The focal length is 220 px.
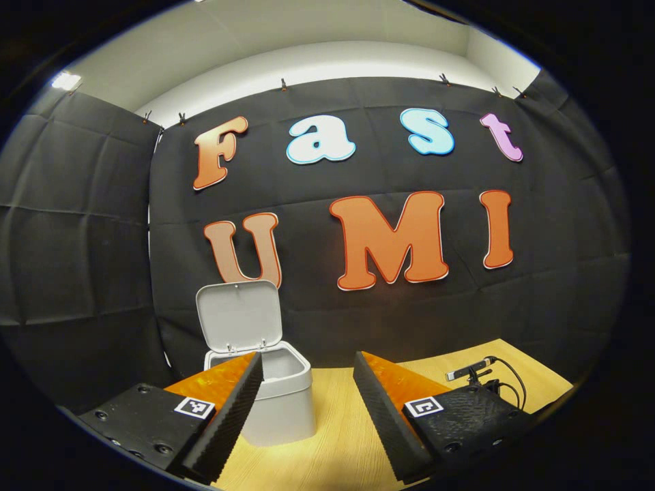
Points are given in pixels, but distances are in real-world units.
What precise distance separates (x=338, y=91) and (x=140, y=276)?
135.1 cm

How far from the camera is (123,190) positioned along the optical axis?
0.673 m

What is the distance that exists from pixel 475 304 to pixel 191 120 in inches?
68.82

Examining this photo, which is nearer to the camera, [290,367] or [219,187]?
[290,367]

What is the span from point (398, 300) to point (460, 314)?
0.278 metres

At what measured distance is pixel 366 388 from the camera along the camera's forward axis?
103 millimetres

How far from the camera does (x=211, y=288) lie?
494mm

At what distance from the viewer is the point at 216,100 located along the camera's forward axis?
0.957 metres

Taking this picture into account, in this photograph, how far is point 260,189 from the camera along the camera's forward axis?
774 mm

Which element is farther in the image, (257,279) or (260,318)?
(257,279)

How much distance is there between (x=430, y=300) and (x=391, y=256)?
23.6 cm

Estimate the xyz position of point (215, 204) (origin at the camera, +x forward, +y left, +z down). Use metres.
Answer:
(0.790, 0.449, -0.195)

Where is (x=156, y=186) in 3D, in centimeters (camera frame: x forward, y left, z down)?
(83.2, 86.7, -35.7)

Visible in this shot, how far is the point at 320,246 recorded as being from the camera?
2.340ft

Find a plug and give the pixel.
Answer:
(472, 370)

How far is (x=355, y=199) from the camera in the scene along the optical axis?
0.689 m

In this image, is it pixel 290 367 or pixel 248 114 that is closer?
pixel 290 367

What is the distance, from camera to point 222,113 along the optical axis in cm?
86.6
